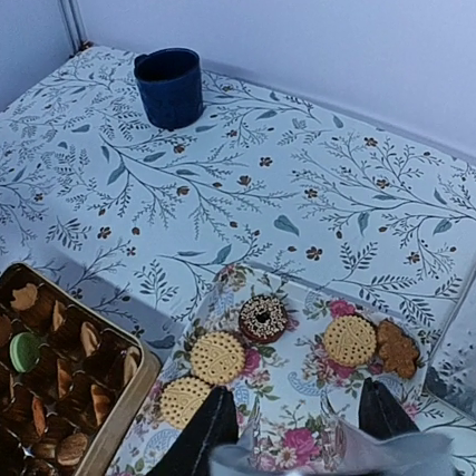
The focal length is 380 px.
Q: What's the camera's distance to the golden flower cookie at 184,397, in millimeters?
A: 279 mm
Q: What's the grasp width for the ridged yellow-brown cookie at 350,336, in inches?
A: 1.8 in
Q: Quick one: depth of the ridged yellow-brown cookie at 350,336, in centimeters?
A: 32.1 cm
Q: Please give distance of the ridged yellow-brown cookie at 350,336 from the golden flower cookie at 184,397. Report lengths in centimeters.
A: 15.3 cm
